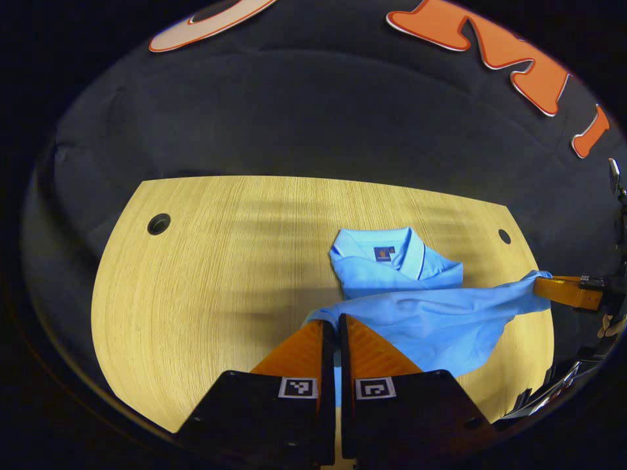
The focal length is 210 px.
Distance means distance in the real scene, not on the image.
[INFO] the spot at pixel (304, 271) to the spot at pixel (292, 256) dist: 3 centimeters
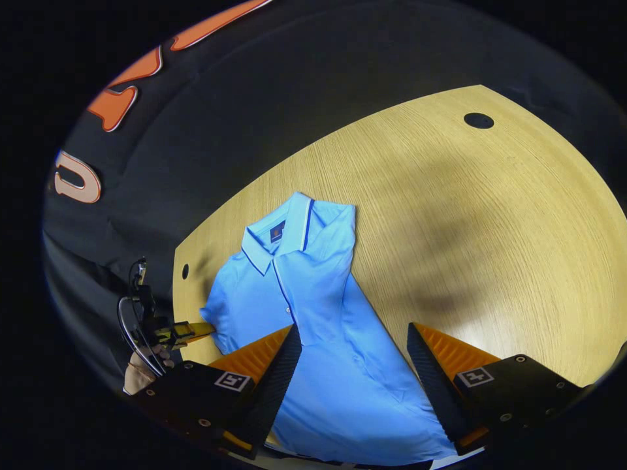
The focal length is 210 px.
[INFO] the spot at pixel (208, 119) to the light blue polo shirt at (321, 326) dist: 42 centimeters
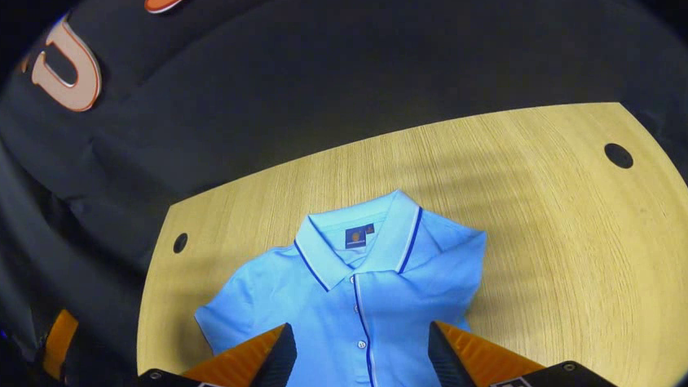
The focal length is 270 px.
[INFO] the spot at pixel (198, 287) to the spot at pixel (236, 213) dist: 18 centimeters
